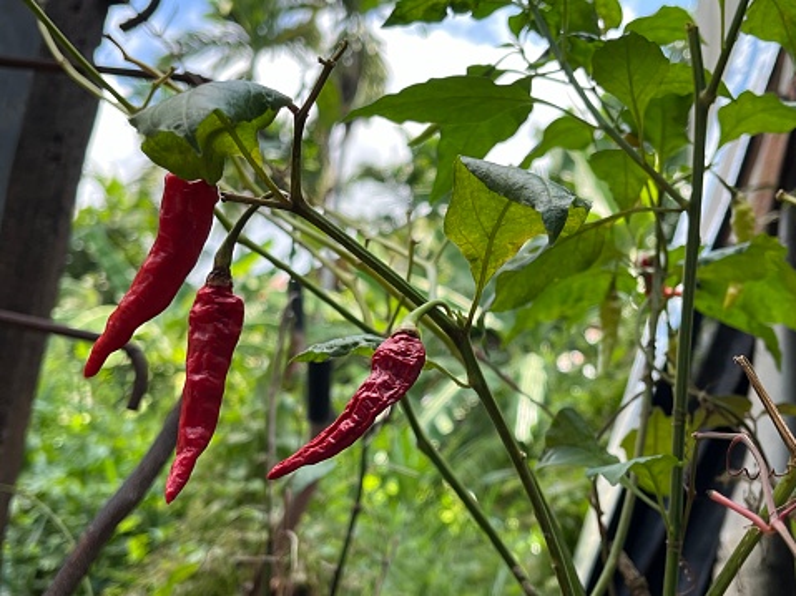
sensor-to-green leaf at column 449, row 102 distance ... 0.414 m
the pale green leaf at column 203, row 130 distance to camera ... 0.319 m
range to the chili pepper stem at column 231, row 241 ... 0.344 m
farther target (the dried red chili at column 205, row 372, pixel column 22, row 342) ... pixel column 22, row 342
pixel column 795, row 390 depth value ... 0.507 m
3D distance between the chili pepper stem at column 231, row 241 and the pale green leaf at column 203, row 130 ... 0.034 m
pixel column 437, row 107 z distance from camera ... 0.414 m
pixel column 211, row 153 depth (from camera) ... 0.322 m
